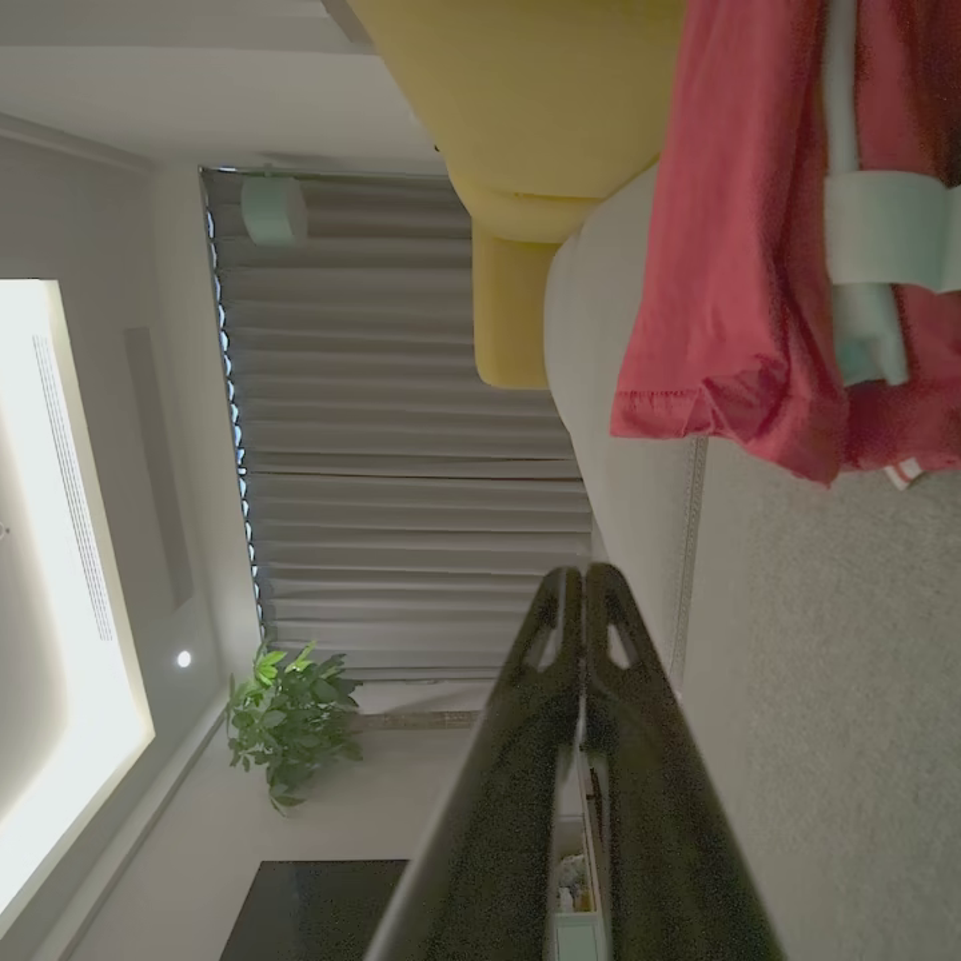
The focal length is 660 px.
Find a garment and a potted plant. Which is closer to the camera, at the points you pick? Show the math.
Garment: pixel (728, 375), depth ≈ 17.7 cm
Potted plant: pixel (288, 705), depth ≈ 330.2 cm
Compare the depths: 17.7 < 330.2
Closer: garment
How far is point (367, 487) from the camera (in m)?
3.796
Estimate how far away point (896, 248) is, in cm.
15.1
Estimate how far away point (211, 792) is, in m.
3.288
